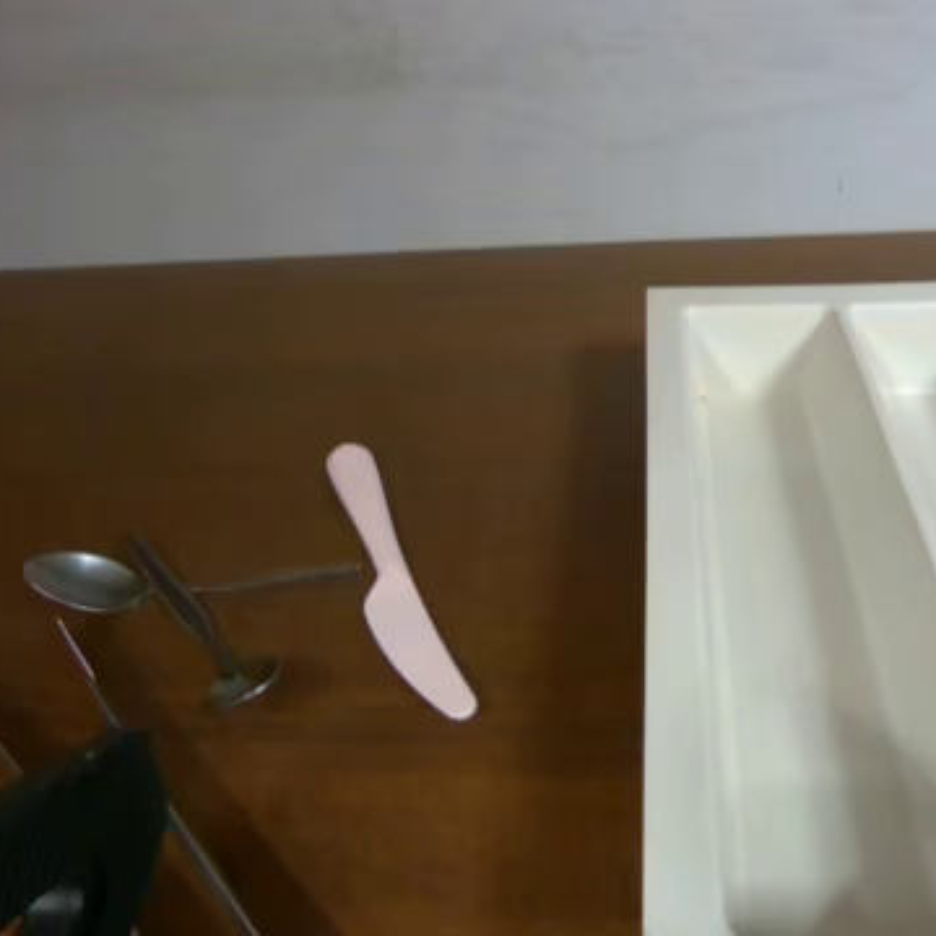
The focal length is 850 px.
Would the gripper still be short of the white plastic utensil located at x=399, y=622 after advancing 8 cm in the direction it points?
[A] Yes
[B] No
[A]

How far would my fingertips travel in a straight line to get to the handle located at x=352, y=469?
[A] 22.0 cm
[B] 32.5 cm
[B]

Where is the white plastic utensil located at x=399, y=622 left-right relative to the gripper fingers, and how far?
[A] left: 6.5 cm
[B] right: 6.5 cm
[A]

